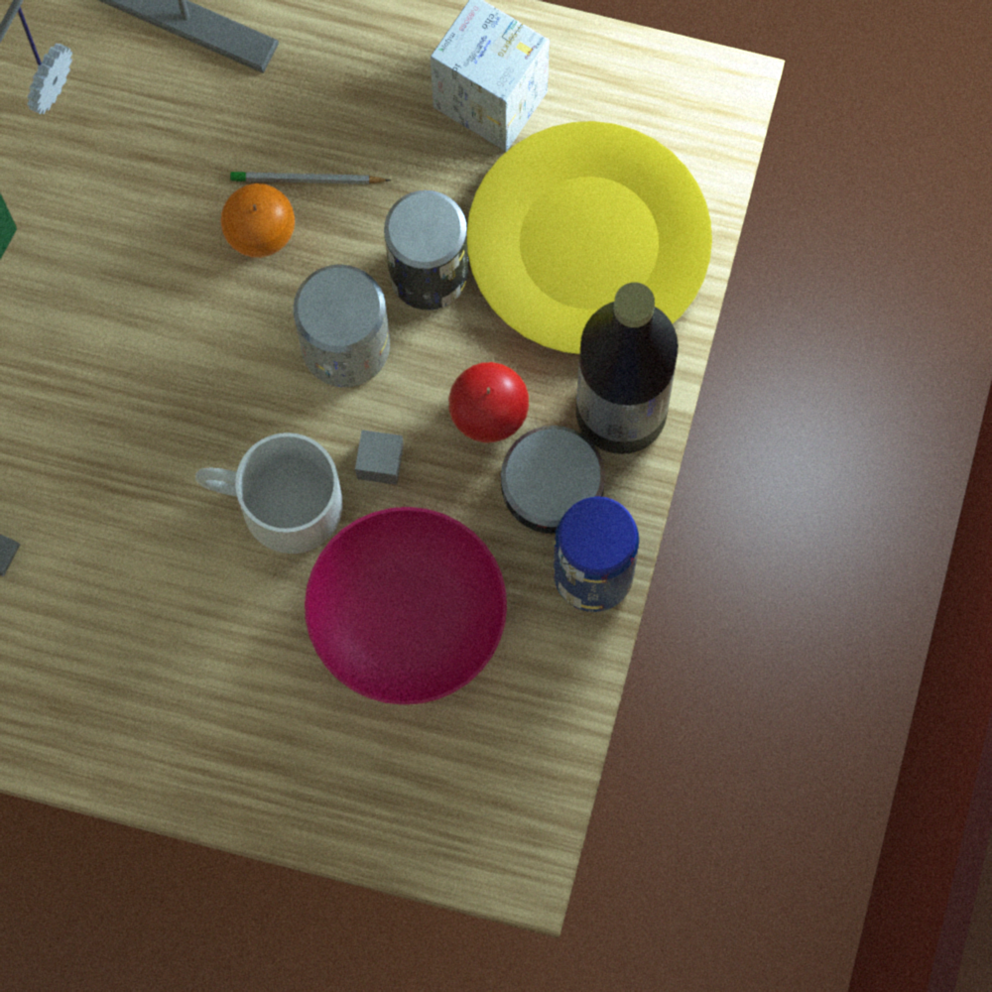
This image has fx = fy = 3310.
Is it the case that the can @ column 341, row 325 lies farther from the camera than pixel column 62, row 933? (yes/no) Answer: no
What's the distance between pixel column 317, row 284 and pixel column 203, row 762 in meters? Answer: Going straight from pixel column 317, row 284 to pixel column 203, row 762 covers 0.40 meters.
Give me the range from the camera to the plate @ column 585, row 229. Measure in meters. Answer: The depth at the plate @ column 585, row 229 is 2.77 meters.
